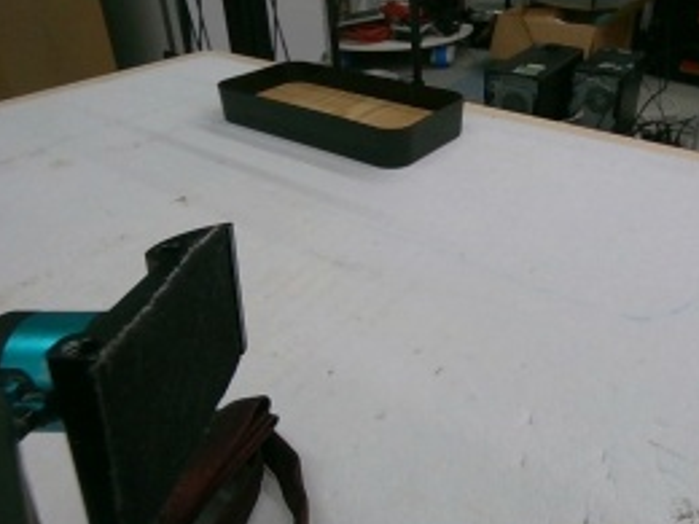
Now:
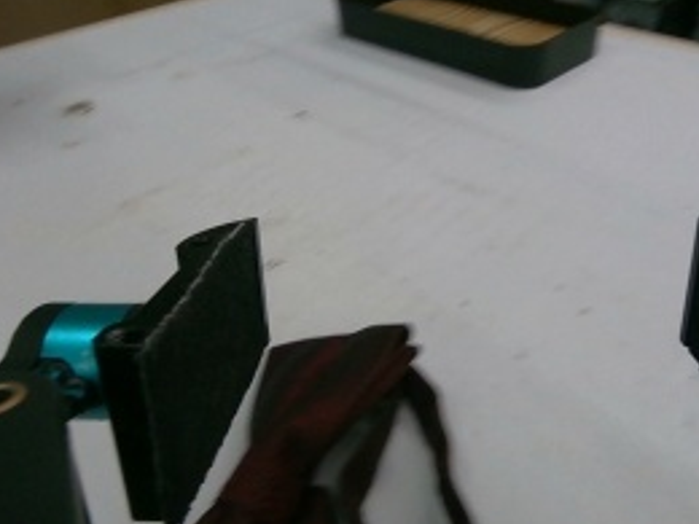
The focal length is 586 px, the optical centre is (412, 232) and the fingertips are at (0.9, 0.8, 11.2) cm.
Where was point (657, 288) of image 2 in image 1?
[504, 345]
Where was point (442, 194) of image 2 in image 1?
[314, 271]
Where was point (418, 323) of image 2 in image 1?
[277, 394]
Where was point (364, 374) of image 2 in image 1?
[226, 445]
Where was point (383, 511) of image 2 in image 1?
out of view
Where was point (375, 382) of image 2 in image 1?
[235, 452]
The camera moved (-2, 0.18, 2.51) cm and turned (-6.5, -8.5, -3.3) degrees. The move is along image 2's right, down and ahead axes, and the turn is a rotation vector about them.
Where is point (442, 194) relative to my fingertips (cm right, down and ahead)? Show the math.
Match in image 1: (314, 271)
Lens distortion: small
Without the rotation = (314, 271) rotated by (6.5, 8.5, 3.3) degrees = (402, 201)
Parallax in x = 402 − 442 = -40 px
Pixels from centre = 402 − 412 = -10 px
Depth = (focal length × move right − pixels from centre × move ahead) / parallax = (586 × (-2) − (-10) × 2.51) / (-40) = (-1172 − (-25.1)) / (-40) = -1146.9 / (-40) = 28.7 cm
Right of the camera = (x − centre x) × depth / focal length = (442 − 412) × 28.7 / 586 = 1.5 cm
Down from the camera = (y − centre y) × depth / focal length = (194 − 232) × 28.7 / 586 = -1.9 cm
From the fingertips = (right, down, depth) − fingertips = (1.5, -1.9, 28.7) − (0.9, 0.8, 11.2) = (0.6, -2.7, 17.5) cm
Between the fingers? no
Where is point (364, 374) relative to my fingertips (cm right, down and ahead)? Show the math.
Match in image 1: (226, 445)
Lens distortion: small
Without the rotation = (226, 445) rotated by (6.5, 8.5, 3.3) degrees = (313, 359)
Parallax in x = 313 − 364 = -51 px
Pixels from centre = 313 − 412 = -99 px
Depth = (focal length × move right − pixels from centre × move ahead) / parallax = (586 × (-2) − (-99) × 2.51) / (-51) = (-1172 − (-248.49)) / (-51) = -923.51 / (-51) = 18.1 cm
Right of the camera = (x − centre x) × depth / focal length = (364 − 412) × 18.1 / 586 = -1.5 cm
Down from the camera = (y − centre y) × depth / focal length = (374 − 232) × 18.1 / 586 = 4.4 cm
From the fingertips = (right, down, depth) − fingertips = (-1.5, 4.4, 18.1) − (0.9, 0.8, 11.2) = (-2.4, 3.6, 6.9) cm
Between the fingers? no
